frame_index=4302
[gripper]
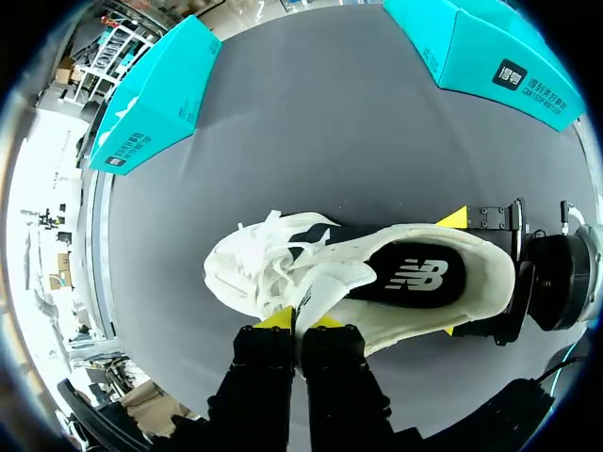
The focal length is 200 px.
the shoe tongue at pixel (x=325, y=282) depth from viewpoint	108 millimeters
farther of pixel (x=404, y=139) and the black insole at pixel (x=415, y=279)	pixel (x=404, y=139)
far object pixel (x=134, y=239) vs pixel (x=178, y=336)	pixel (x=134, y=239)
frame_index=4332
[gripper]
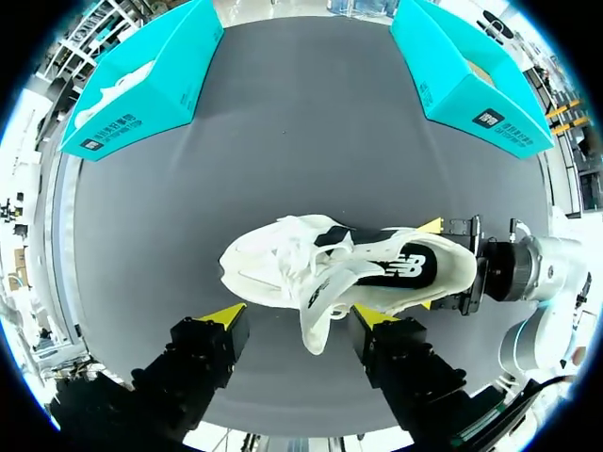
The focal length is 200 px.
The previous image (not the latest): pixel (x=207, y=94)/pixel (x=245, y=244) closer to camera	pixel (x=245, y=244)
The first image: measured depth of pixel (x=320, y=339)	80 millimeters
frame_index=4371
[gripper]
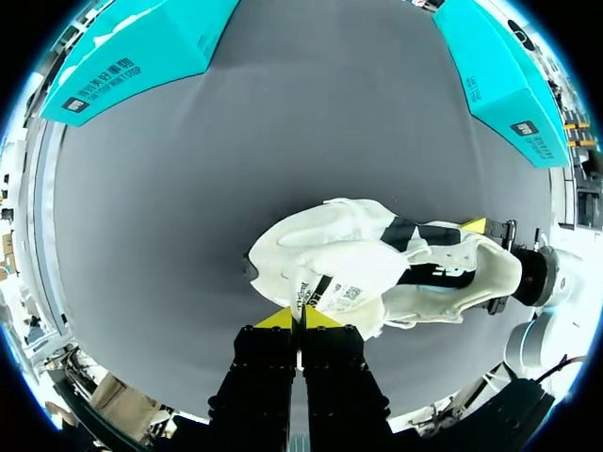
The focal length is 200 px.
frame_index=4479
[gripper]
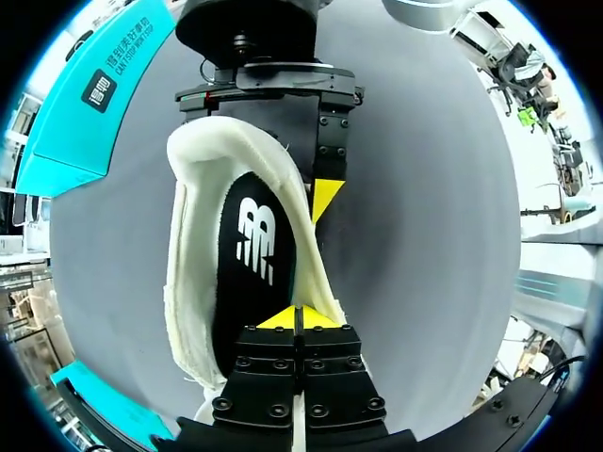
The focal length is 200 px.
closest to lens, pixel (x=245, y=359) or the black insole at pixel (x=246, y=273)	pixel (x=245, y=359)
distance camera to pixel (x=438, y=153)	180 millimeters
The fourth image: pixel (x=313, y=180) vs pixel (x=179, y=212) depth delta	45 millimeters
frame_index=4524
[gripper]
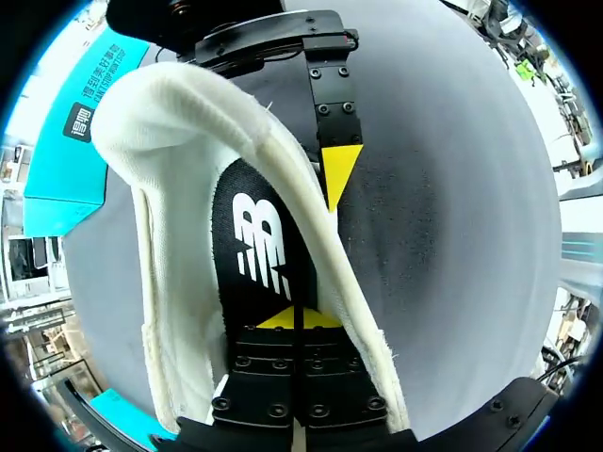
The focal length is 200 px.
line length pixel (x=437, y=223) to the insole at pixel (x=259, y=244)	125 millimeters
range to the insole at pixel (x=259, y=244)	102 millimeters
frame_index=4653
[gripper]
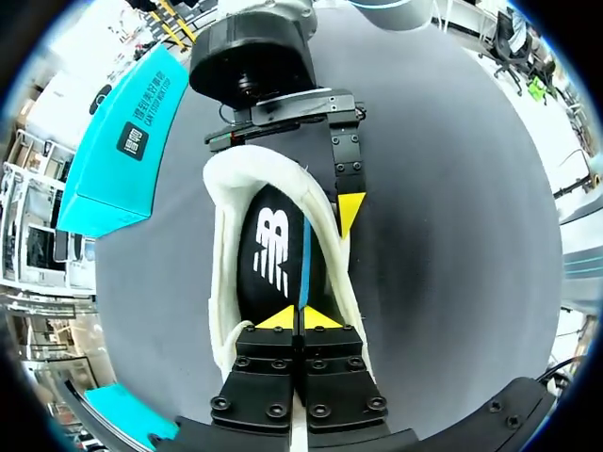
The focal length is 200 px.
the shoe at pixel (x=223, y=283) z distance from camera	113 millimeters
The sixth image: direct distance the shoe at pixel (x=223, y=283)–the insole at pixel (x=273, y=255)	37 millimeters
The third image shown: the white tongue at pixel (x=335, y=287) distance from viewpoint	119 millimeters
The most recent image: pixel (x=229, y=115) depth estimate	242 millimeters
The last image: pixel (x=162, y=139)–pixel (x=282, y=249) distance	328 millimeters
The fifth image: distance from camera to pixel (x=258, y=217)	101 millimeters
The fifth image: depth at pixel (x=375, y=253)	128 millimeters
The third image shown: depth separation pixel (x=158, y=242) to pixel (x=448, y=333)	35 millimeters
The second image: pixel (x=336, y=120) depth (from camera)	256 millimeters
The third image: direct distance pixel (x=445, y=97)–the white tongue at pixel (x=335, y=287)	315 millimeters
